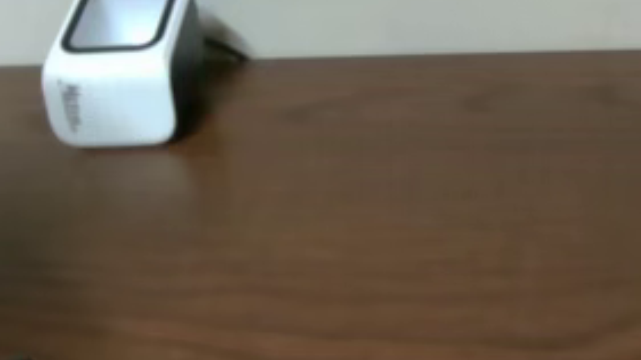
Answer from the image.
more distant: the point at x=582, y=249 or the point at x=83, y=124 - the point at x=83, y=124
camera proximity the point at x=489, y=1 vs the point at x=80, y=336 - the point at x=80, y=336
more distant of the point at x=290, y=133 / the point at x=51, y=263 - the point at x=290, y=133
real distance the point at x=290, y=133 to the point at x=582, y=249 - 8.5 in
range the point at x=80, y=336 to the point at x=83, y=124 - 7.3 in
